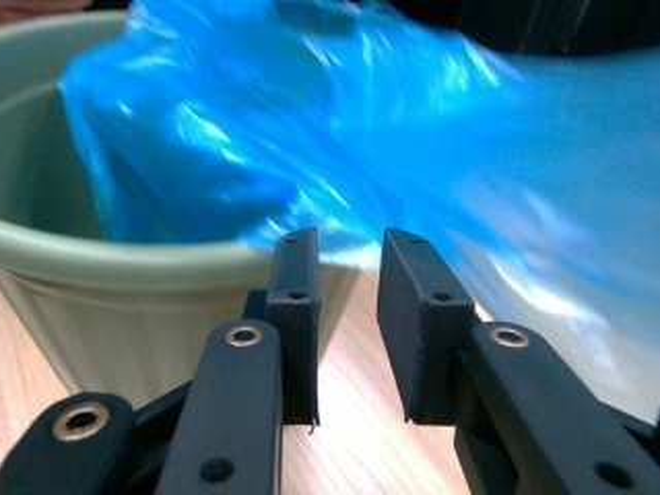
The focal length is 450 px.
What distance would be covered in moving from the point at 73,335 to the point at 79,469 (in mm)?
125

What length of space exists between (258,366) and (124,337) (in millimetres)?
108

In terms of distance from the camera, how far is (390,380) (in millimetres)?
332

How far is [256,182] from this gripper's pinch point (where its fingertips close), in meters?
0.06

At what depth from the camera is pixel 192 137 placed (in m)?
0.16

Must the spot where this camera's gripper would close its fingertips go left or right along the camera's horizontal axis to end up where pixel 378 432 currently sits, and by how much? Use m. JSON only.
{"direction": "right", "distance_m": 0.029}

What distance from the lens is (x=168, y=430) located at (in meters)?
0.06

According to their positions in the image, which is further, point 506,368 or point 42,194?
point 42,194

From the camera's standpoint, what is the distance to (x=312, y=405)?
0.08 meters

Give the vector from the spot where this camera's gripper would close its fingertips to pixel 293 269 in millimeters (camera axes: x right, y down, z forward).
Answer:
(-9, -2, -27)

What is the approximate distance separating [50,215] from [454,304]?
0.23 meters

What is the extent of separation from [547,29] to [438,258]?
5.122 feet

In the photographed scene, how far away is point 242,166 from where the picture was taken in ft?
0.50

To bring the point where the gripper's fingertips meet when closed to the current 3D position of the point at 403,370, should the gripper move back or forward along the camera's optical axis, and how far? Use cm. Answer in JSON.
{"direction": "back", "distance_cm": 2.4}

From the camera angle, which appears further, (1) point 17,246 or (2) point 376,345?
(2) point 376,345

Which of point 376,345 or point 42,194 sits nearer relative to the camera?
point 42,194

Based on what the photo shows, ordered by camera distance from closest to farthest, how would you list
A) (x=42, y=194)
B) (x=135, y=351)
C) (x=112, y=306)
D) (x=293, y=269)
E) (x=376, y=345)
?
1. (x=293, y=269)
2. (x=112, y=306)
3. (x=135, y=351)
4. (x=42, y=194)
5. (x=376, y=345)

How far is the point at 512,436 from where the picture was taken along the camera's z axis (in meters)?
0.06

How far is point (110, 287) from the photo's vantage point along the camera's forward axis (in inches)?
4.61

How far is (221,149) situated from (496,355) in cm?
11.9

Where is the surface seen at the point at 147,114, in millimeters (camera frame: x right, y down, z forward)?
(-67, -49, 160)

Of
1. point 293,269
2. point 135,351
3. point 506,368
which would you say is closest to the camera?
point 506,368

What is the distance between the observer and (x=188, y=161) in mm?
158

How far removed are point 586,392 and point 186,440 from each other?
0.05 meters

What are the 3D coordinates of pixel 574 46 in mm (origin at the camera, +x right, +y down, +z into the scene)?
(788, -652, 1488)

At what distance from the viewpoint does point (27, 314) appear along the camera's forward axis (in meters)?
0.16

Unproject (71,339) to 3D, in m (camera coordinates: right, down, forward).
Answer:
(-0.095, 0.034, 0.159)
